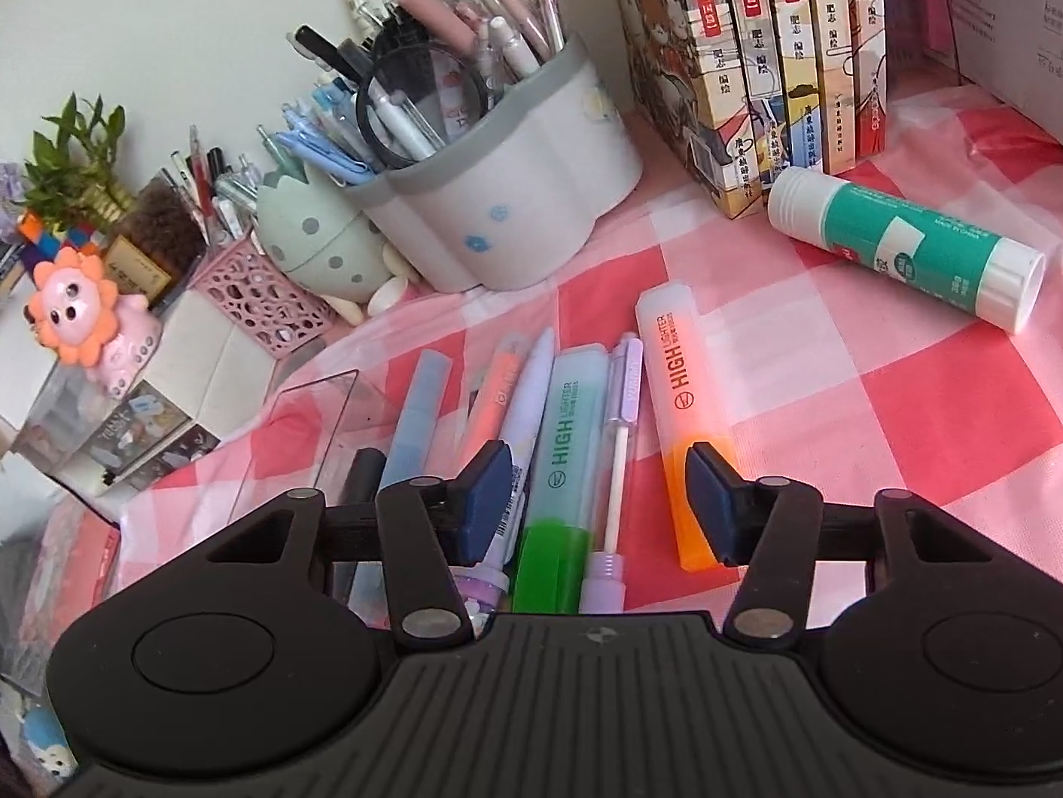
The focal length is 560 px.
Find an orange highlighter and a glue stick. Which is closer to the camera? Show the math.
Orange highlighter: at (683, 391), depth ~ 19.6 cm
Glue stick: at (903, 247), depth ~ 17.5 cm
Depths: 17.5 < 19.6
Closer: glue stick
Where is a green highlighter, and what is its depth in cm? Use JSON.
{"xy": [565, 460], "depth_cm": 20.0}
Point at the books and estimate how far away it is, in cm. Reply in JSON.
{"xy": [754, 7], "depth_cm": 19.1}
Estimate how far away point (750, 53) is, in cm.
20.5
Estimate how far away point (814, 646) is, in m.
0.056
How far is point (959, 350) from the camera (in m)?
0.165
